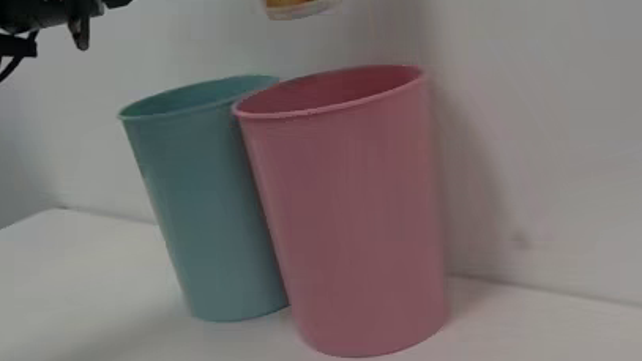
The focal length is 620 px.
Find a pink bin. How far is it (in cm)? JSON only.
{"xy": [349, 189], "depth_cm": 46.4}
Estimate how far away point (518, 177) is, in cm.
55.7
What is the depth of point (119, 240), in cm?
90.4
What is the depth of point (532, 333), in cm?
53.2
